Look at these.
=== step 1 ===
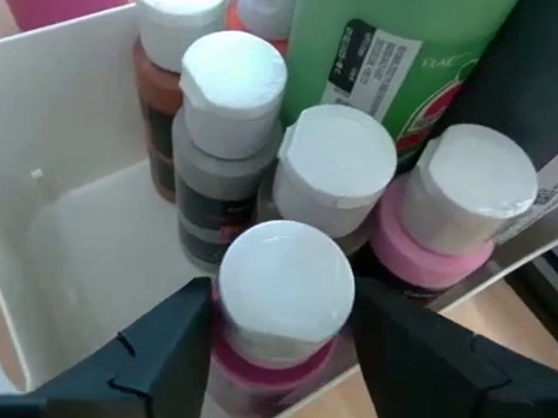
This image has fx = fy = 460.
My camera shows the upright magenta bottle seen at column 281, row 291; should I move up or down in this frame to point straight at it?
up

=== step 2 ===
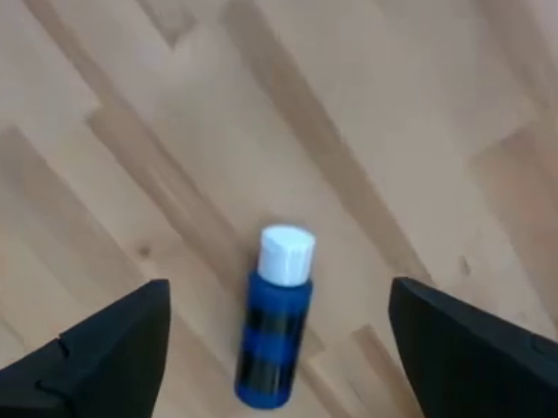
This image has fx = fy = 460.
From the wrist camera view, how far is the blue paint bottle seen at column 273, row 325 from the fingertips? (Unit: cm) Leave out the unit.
12.8

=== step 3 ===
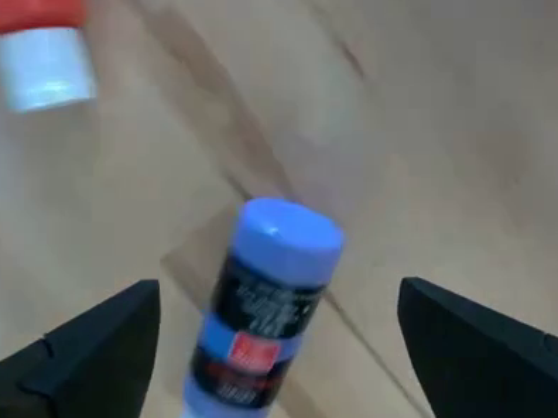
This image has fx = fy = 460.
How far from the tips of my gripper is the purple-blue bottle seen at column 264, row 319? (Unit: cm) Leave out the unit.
3.2

